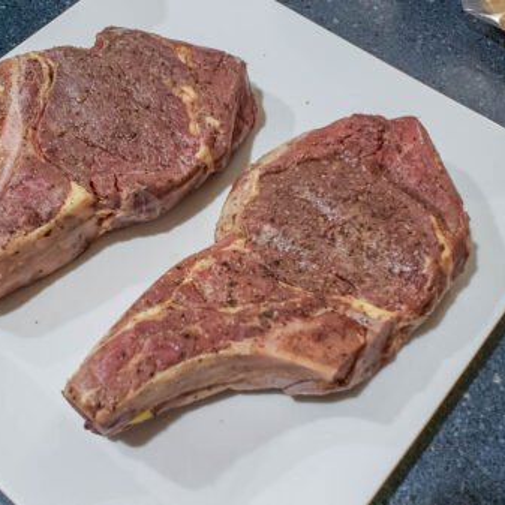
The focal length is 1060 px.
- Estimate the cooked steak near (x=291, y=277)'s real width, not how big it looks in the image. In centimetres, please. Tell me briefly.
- Looks like 11.4 cm.
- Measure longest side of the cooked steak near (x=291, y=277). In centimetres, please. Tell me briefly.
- Around 21.5 cm long.
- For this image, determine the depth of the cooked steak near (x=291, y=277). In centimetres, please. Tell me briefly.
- It's about 52.8 cm away.
